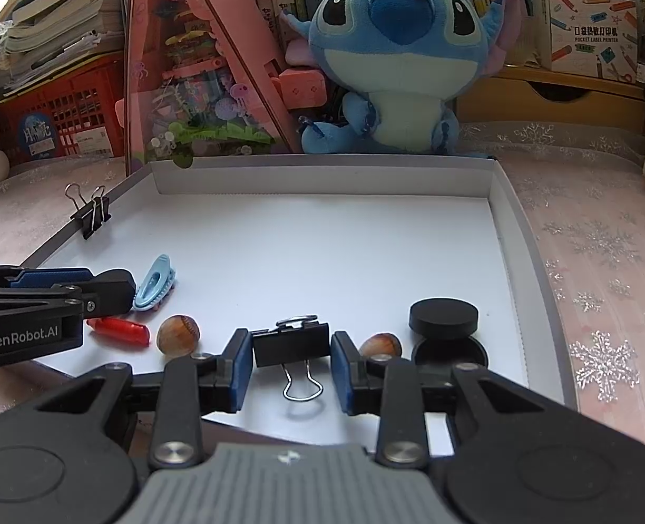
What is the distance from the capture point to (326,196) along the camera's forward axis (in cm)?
30.3

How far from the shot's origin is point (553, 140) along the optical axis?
1.102 ft

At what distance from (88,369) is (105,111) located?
0.374 meters

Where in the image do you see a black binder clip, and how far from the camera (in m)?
(291, 343), 0.149 m

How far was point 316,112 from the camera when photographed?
1.094 feet

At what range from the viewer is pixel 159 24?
0.905ft

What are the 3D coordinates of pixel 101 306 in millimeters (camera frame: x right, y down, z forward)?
(-108, 23, 172)

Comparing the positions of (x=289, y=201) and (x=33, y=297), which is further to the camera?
(x=289, y=201)

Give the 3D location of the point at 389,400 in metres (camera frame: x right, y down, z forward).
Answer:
(0.014, 0.029, 0.077)

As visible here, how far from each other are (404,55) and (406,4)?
39 mm

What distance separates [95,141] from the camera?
0.441 metres

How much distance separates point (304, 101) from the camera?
32.4 cm

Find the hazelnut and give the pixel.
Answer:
(381, 346)

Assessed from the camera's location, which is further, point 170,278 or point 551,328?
point 170,278

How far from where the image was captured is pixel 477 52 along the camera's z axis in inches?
10.23

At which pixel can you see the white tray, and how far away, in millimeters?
[504,247], 229 millimeters

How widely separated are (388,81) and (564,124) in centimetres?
21.4

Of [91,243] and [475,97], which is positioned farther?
[475,97]

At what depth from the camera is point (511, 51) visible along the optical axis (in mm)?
339

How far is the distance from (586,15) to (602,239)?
25.2 centimetres
